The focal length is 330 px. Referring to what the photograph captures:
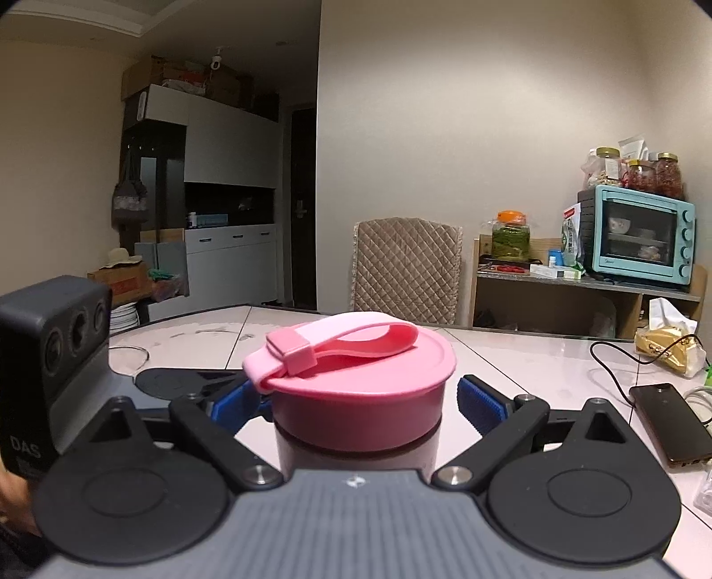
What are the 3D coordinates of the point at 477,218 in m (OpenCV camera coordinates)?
(0.470, -0.322, 1.212)

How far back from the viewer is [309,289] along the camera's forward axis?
3210 millimetres

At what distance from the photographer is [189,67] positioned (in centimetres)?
177.5

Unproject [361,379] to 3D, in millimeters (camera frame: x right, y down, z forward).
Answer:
(1, 27, 114)

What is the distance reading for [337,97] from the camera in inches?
51.82

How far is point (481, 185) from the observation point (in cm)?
117.9

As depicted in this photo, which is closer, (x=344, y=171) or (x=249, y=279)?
(x=344, y=171)

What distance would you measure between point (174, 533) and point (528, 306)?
4.117ft

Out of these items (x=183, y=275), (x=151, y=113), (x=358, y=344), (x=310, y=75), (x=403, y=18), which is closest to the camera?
(x=358, y=344)

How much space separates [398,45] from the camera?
1153 millimetres

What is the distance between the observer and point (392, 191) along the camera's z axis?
1.324 meters

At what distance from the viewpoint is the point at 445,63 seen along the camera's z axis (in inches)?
43.63

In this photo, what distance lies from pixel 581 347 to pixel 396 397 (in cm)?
53.0

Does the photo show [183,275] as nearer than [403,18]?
No

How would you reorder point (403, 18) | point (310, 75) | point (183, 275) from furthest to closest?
point (310, 75)
point (183, 275)
point (403, 18)

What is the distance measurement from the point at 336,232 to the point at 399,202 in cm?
31.9

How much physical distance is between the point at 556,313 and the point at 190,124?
248.1 cm

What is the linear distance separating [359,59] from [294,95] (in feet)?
5.970

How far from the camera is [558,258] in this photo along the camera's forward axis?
1.036 metres

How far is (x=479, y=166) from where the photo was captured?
3.825 feet

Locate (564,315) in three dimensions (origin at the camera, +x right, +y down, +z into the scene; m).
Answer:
(0.769, 0.051, 1.060)

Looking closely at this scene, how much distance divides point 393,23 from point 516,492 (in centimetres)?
171.1

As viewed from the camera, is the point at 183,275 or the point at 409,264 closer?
the point at 409,264
